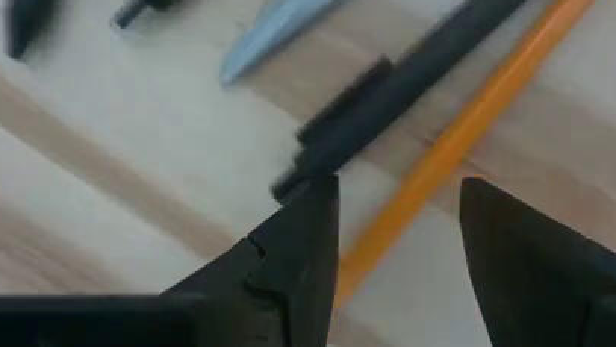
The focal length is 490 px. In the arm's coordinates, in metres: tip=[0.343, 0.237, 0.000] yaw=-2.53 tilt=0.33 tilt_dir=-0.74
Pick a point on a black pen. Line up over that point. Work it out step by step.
Black pen: at (476, 15)
Going straight down, the gripper lands at: (403, 185)
Offset right in the image ≈ 0.017 m
Offset up in the image ≈ 0.040 m
Image right, in the arm's axes = (cos(yaw), sin(yaw)) = (cos(-2.53), sin(-2.53)) = (-0.819, -0.574)
Image up, in the arm's axes = (-sin(yaw), cos(yaw)) = (0.574, -0.819)
Move = offset right · image right + offset up · image up = 0.017 · (-0.819, -0.574) + 0.040 · (0.574, -0.819) = (0.009, -0.043) m
New position = tip + move = (0.343, 0.237) + (0.009, -0.043) = (0.352, 0.194) m
Length of the move = √(0.009² + (-0.043)²) = 0.044 m
Lined up before moving (within 0.02 m)? 0.044 ≥ 0.02, so no
